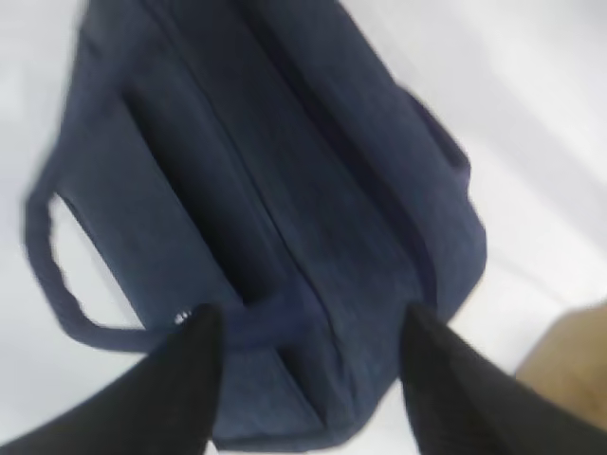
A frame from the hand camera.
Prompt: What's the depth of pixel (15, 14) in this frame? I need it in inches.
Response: 16.2 inches

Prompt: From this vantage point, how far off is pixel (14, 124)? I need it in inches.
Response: 15.5 inches

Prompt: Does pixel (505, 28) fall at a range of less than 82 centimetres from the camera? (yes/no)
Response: Yes

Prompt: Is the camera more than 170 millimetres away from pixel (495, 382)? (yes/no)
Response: No

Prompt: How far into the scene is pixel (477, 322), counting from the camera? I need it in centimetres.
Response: 42.1 centimetres

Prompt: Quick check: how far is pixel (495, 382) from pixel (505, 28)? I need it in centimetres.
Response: 49.4 centimetres

